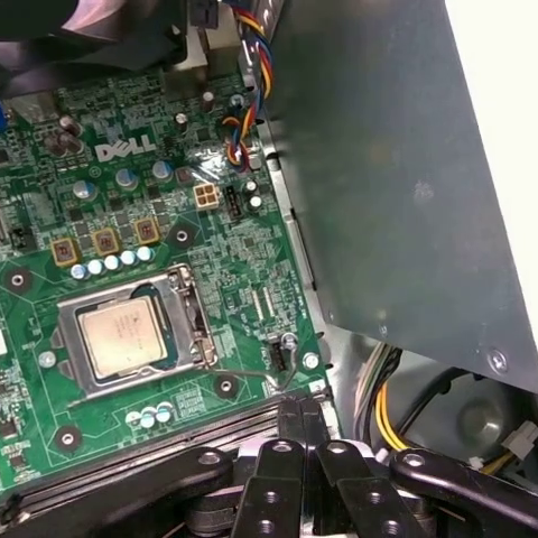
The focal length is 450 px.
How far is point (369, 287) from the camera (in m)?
0.161
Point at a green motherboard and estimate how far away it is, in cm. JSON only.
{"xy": [24, 168], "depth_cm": 19.8}
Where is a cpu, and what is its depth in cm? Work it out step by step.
Location: (126, 336)
Opposite edges: (87, 348), (157, 325)
Size in pixels = √((157 - 87)² + (348 - 325)²) = 74 px
Physical size ≈ 3.3 cm
Distance = focal length × physical size / size in pixels = 450 × 3.3 / 74 = 20.1 cm
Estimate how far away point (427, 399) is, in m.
0.244
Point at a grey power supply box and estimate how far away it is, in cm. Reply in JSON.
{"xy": [427, 192], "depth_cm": 10.7}
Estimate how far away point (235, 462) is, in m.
0.111
